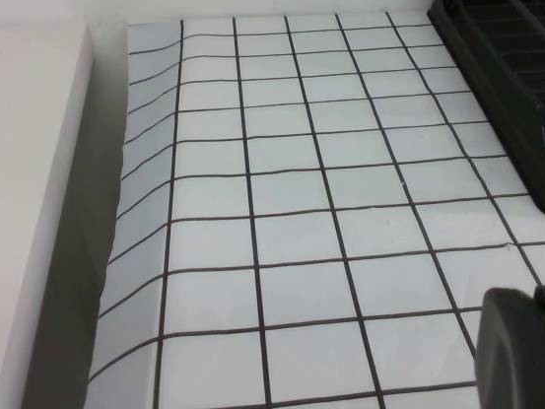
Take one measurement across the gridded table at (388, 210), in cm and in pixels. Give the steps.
Real size ~ 27.1 cm
Edge pixels: (118, 210), (537, 210)
Apparent size = 537 - 118 = 419 px
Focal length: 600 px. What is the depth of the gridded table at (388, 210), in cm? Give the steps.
Depth = focal length * real size / apparent size = 600 * 27.1 / 419 = 38.8 cm
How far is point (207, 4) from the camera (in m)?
0.609
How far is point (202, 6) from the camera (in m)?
0.610
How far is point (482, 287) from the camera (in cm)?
33.8
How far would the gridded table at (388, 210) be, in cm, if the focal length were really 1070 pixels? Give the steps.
Depth = focal length * real size / apparent size = 1070 * 27.1 / 419 = 69.2 cm
